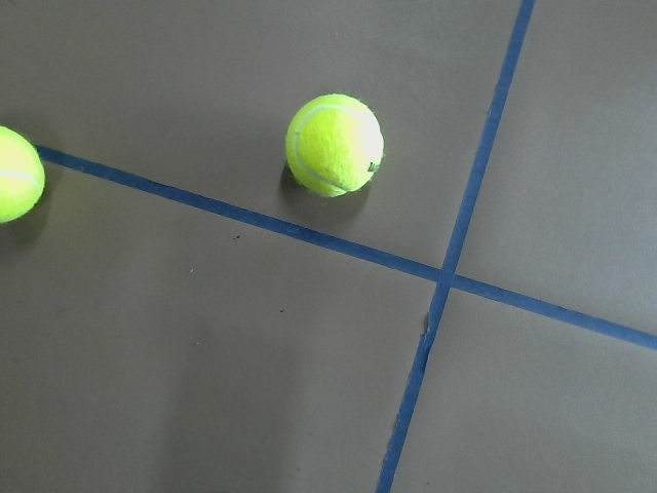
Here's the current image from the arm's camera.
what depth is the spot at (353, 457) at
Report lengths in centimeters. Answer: The spot at (353, 457) sits about 34.7 centimeters away.
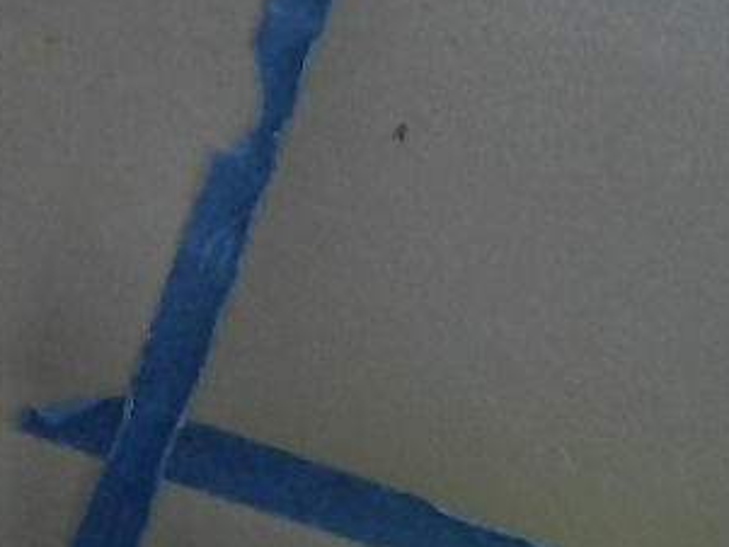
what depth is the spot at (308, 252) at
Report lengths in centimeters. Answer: The spot at (308, 252) sits about 17.8 centimeters away.
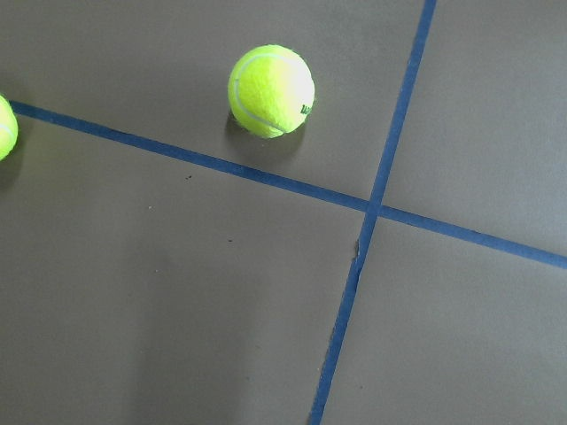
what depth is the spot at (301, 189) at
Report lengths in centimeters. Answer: The spot at (301, 189) sits about 35.1 centimeters away.
